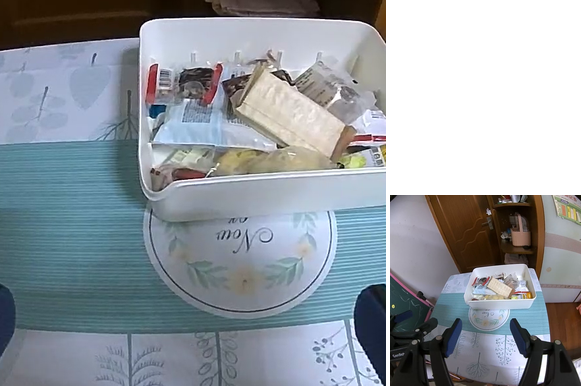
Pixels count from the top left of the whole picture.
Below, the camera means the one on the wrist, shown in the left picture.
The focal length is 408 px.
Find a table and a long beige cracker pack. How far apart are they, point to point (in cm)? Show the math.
Table: pixel (51, 239), depth ≈ 40.2 cm
Long beige cracker pack: pixel (291, 111), depth ≈ 39.9 cm
Difference across the image ≈ 27.9 cm
Depth difference = 40.2 - 39.9 = 0.3 cm
Total distance = √(difference across the image² + depth difference²) = √(27.9² + 0.3²) = 27.9 cm
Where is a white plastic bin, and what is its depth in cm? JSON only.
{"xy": [288, 197], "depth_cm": 37.4}
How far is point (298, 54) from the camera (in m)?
0.52
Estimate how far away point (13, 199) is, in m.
0.43
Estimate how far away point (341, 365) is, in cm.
32.3
